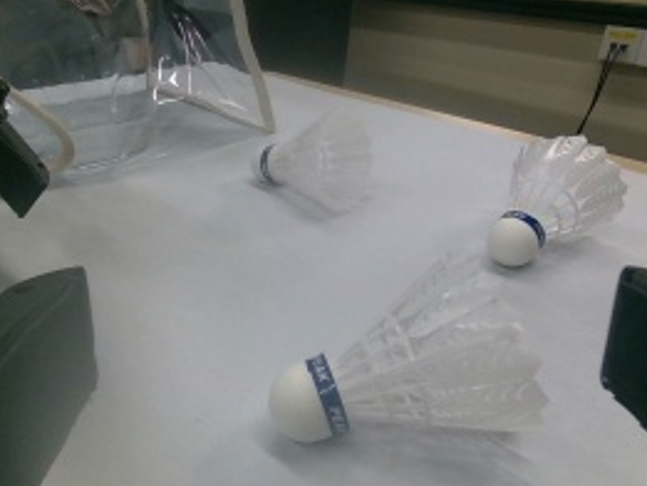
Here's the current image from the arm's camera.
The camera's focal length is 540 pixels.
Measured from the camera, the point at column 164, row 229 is 30.5 cm away.
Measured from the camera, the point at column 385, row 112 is 54.2 cm away.
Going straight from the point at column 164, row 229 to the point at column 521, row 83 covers 143.4 cm.
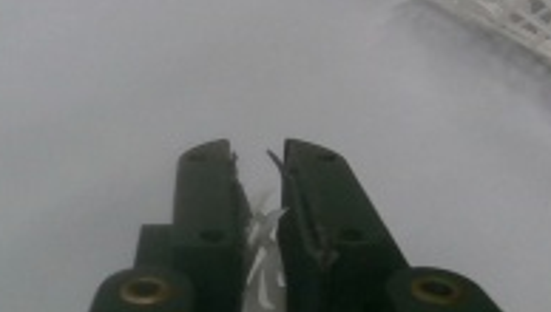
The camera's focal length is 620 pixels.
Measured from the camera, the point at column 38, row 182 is 16.2 cm away.
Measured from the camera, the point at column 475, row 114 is 18.6 cm away.
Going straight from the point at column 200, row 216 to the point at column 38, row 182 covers 9.5 cm.
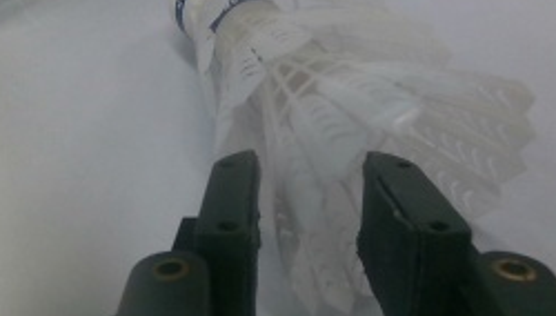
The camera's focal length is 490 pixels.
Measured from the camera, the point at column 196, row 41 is 16.2 cm away.
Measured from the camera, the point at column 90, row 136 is 16.6 cm away.
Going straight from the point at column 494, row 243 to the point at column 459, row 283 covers 6.5 cm.
